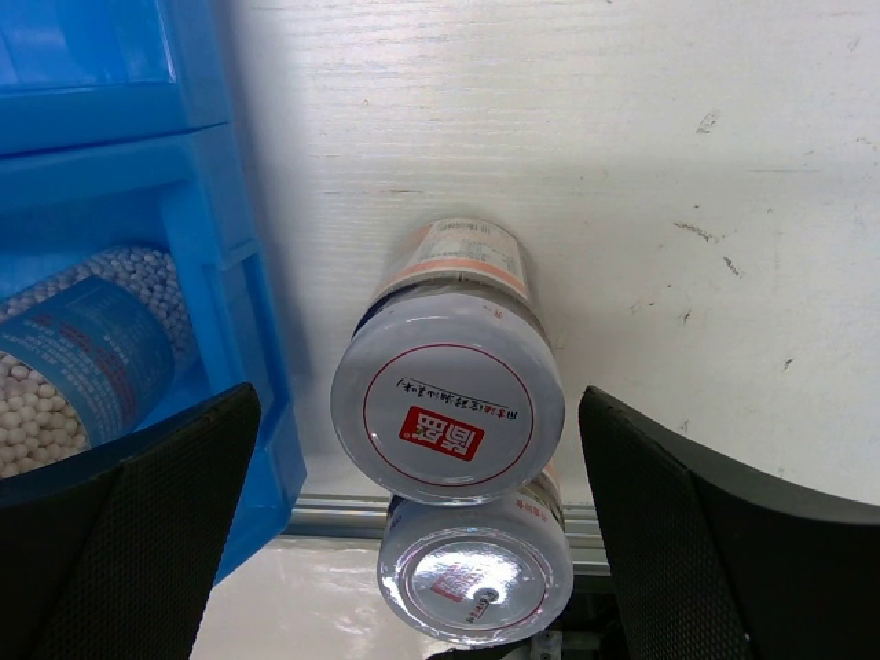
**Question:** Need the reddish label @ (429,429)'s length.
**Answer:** 2.1 centimeters

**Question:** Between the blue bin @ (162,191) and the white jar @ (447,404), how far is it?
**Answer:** 10.3 centimeters

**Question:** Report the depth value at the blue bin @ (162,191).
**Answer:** 15.5 centimeters

